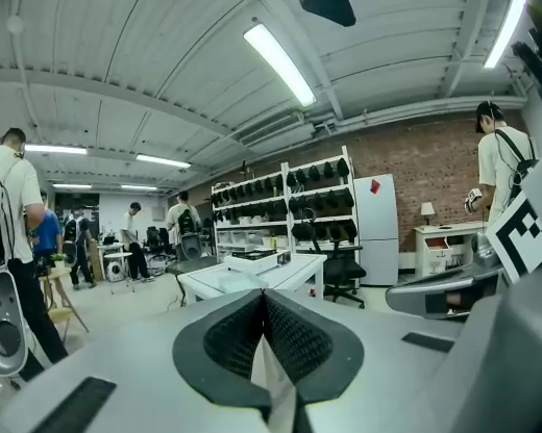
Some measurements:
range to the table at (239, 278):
0.71 metres
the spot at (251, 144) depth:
2.97 metres
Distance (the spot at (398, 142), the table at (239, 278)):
3.21 metres
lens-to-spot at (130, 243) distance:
2.58 metres
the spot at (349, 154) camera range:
2.66 metres
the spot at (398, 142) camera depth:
2.19 metres
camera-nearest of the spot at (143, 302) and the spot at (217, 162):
The spot at (143, 302)
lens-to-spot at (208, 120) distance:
2.40 metres
